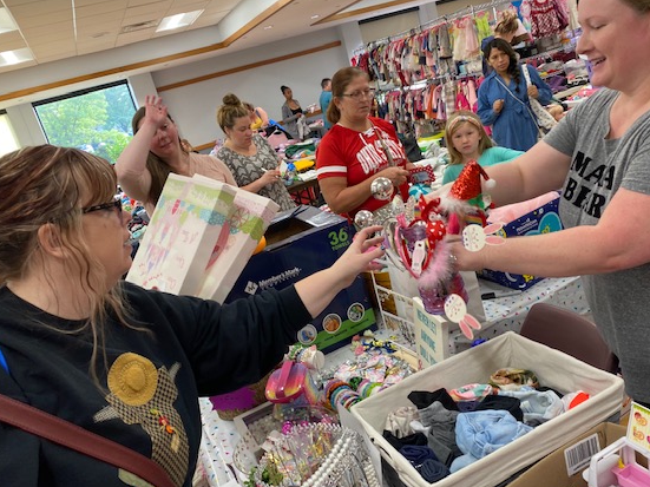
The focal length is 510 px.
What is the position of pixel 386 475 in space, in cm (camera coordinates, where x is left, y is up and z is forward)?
(-13, -50, 109)

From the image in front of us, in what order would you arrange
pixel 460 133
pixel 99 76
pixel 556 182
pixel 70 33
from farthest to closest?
pixel 99 76
pixel 70 33
pixel 460 133
pixel 556 182

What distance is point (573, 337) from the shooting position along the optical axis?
5.28ft

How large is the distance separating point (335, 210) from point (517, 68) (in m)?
2.62

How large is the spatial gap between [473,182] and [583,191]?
262 millimetres

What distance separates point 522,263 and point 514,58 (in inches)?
144

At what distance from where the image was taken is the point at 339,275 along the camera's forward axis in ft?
4.29

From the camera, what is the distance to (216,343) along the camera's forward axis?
4.01 ft

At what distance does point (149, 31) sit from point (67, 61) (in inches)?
79.6

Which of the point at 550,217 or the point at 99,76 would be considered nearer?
the point at 550,217

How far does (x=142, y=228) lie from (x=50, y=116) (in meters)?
9.55

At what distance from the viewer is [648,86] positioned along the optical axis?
3.34ft

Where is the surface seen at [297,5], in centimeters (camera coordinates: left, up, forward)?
(44, 392, 828)

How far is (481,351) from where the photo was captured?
4.45ft

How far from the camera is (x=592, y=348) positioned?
5.12 ft

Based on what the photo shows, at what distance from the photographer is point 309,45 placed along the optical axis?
1445cm

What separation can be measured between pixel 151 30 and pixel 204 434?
31.0 feet

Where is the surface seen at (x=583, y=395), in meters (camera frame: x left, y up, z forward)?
(-0.56, -0.33, 1.09)

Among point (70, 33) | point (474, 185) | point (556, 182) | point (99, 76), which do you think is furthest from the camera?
point (99, 76)

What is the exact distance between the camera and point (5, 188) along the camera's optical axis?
0.85 metres

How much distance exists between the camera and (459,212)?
1.09 m

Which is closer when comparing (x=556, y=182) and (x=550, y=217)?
(x=556, y=182)

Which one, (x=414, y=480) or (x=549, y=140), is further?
(x=549, y=140)
